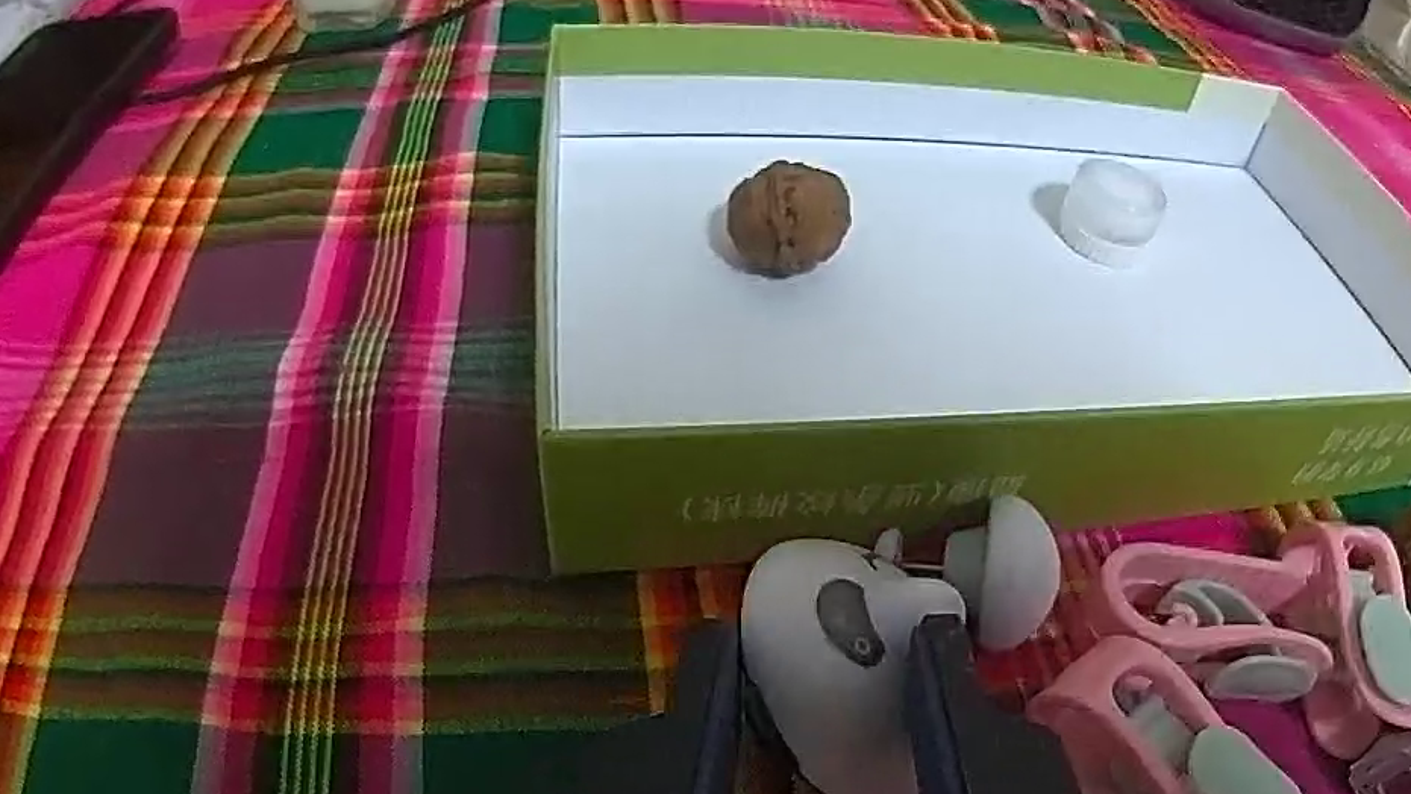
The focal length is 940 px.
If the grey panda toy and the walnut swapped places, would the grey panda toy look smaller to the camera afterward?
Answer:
yes
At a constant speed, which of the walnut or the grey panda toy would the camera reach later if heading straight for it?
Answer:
the walnut
